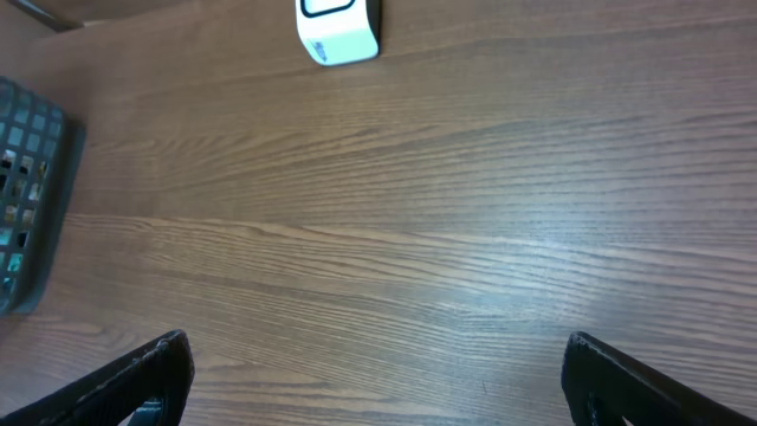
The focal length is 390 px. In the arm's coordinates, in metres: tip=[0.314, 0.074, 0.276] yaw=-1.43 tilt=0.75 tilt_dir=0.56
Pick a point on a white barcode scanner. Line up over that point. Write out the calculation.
White barcode scanner: at (337, 23)
Where the gripper would land: (485, 319)
Offset right in the picture ~ -0.136 m
Offset up in the picture ~ 0.320 m
Picture right, in the arm's axes = (cos(yaw), sin(yaw)) = (cos(-1.43), sin(-1.43)) = (0.140, -0.990)
Picture up, in the arm's axes = (-sin(yaw), cos(yaw)) = (0.990, 0.140)
Move = offset right * picture right + offset up * picture up = -0.136 * (0.140, -0.990) + 0.320 * (0.990, 0.140) = (0.298, 0.179) m
Goal = tip + move = (0.314, 0.074) + (0.298, 0.179) = (0.612, 0.253) m
Distance to move = sqrt(0.298**2 + 0.179**2) = 0.348 m
Already lined up (within 0.02 m)? 0.348 >= 0.02, so no
